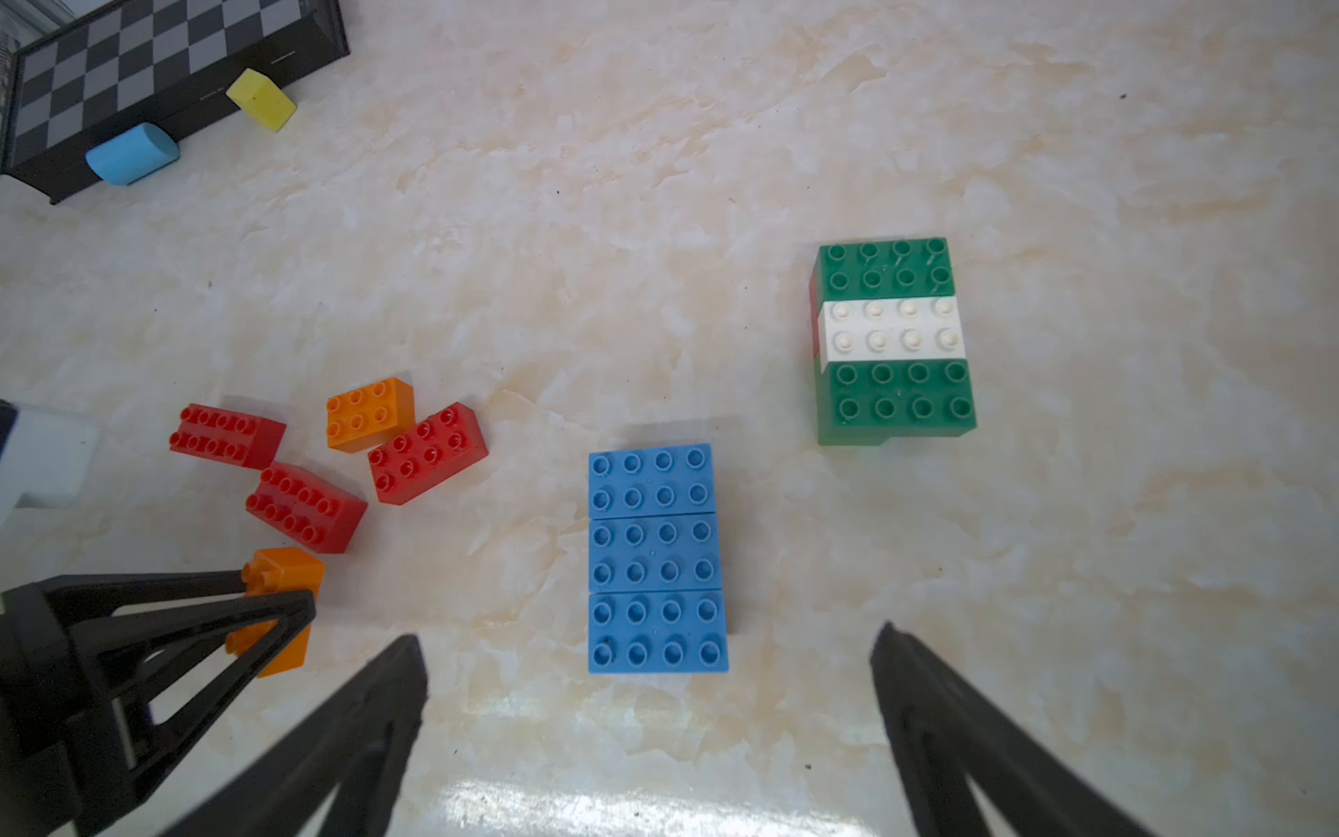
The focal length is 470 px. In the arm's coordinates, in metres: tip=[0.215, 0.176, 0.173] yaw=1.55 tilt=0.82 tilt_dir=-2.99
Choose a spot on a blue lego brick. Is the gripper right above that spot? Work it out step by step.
Blue lego brick: pixel (653, 632)
Spot straight below the gripper: (707, 623)
Gap right in the picture ≈ -0.025 m
Gap up in the picture ≈ -0.005 m
Picture right, in the arm's axes = (cos(yaw), sin(yaw)) = (cos(1.55), sin(1.55)) = (0.021, 1.000)
Picture up, in the arm's axes = (-sin(yaw), cos(yaw)) = (-1.000, 0.021)
Move = gap right * picture right + gap up * picture up = -0.025 * (0.021, 1.000) + (-0.005) * (-1.000, 0.021) = (0.004, -0.025) m
New position = tip + move = (0.215, 0.176) + (0.004, -0.025) = (0.219, 0.151) m
Distance to move = sqrt(0.004^2 + (-0.025)^2) = 0.025 m
Lined up (within 0.02 m)? 0.025 >= 0.02, so no
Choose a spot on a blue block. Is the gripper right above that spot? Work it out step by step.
Blue block: pixel (648, 553)
Spot straight below the gripper: (707, 623)
Gap right in the picture ≈ -0.028 m
Gap up in the picture ≈ 0.028 m
Picture right, in the arm's axes = (cos(yaw), sin(yaw)) = (cos(1.55), sin(1.55)) = (0.021, 1.000)
Picture up, in the arm's axes = (-sin(yaw), cos(yaw)) = (-1.000, 0.021)
Move = gap right * picture right + gap up * picture up = -0.028 * (0.021, 1.000) + 0.028 * (-1.000, 0.021) = (-0.029, -0.027) m
New position = tip + move = (0.215, 0.176) + (-0.029, -0.027) = (0.186, 0.149) m
Distance to move = sqrt((-0.029)^2 + (-0.027)^2) = 0.040 m
Lined up (within 0.02 m)? 0.040 >= 0.02, so no
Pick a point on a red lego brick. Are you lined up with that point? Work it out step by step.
Red lego brick: pixel (439, 448)
Spot straight below the gripper: (707, 623)
Gap right in the picture ≈ -0.159 m
Gap up in the picture ≈ 0.085 m
Picture right, in the arm's axes = (cos(yaw), sin(yaw)) = (cos(1.55), sin(1.55)) = (0.021, 1.000)
Picture up, in the arm's axes = (-sin(yaw), cos(yaw)) = (-1.000, 0.021)
Move = gap right * picture right + gap up * picture up = -0.159 * (0.021, 1.000) + 0.085 * (-1.000, 0.021) = (-0.088, -0.157) m
New position = tip + move = (0.215, 0.176) + (-0.088, -0.157) = (0.127, 0.019) m
Distance to move = sqrt((-0.088)^2 + (-0.157)^2) = 0.180 m
Lined up (within 0.02 m)? 0.180 >= 0.02, so no
